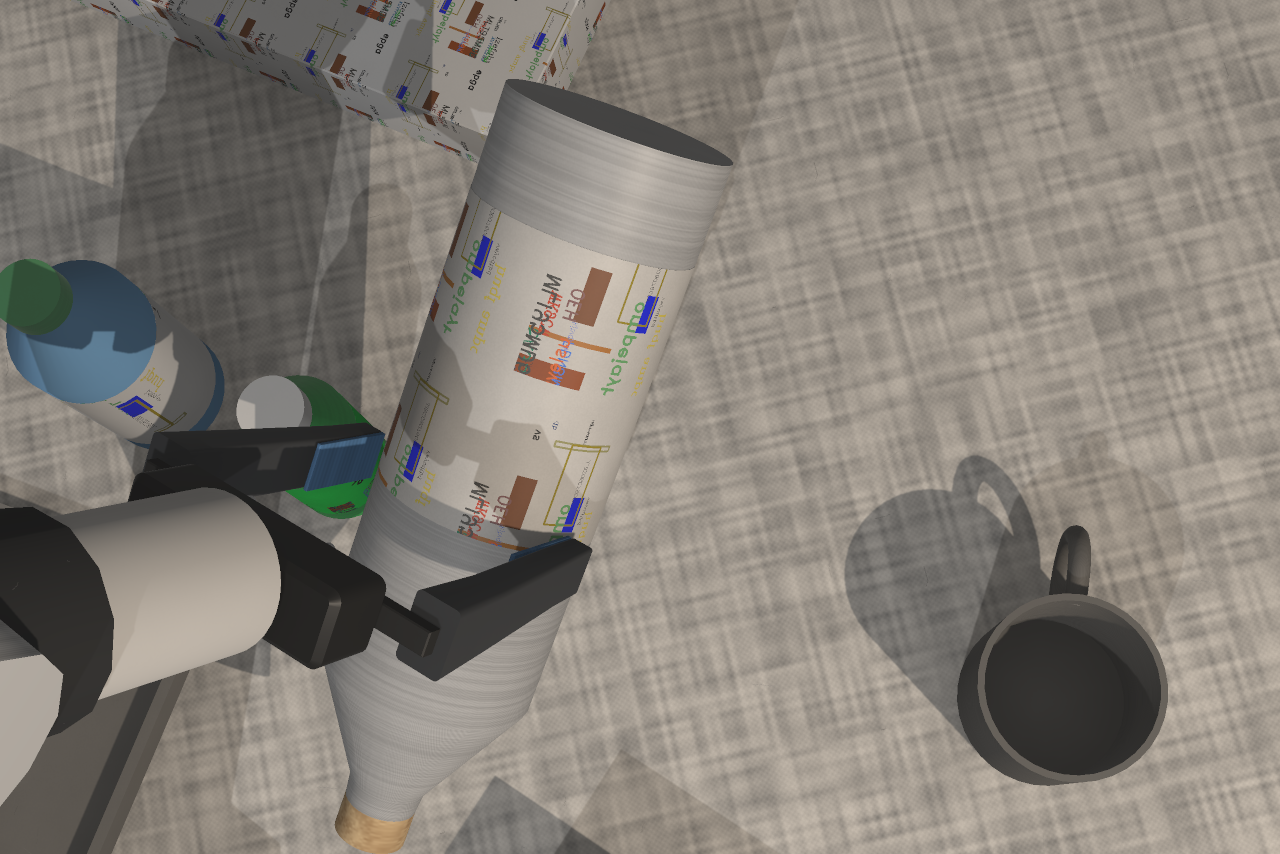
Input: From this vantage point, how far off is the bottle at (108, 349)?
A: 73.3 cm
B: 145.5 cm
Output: A
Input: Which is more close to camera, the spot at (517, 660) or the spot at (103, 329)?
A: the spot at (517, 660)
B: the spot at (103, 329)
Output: A
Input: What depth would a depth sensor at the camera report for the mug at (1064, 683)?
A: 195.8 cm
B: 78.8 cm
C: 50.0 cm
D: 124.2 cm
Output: B
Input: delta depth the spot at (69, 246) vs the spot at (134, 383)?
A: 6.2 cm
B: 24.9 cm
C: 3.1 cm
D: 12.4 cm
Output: D
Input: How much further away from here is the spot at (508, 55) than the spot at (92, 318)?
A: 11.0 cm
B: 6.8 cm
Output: A
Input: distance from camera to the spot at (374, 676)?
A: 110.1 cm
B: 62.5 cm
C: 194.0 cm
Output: B
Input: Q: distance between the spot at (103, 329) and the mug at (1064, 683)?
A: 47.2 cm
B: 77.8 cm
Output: A
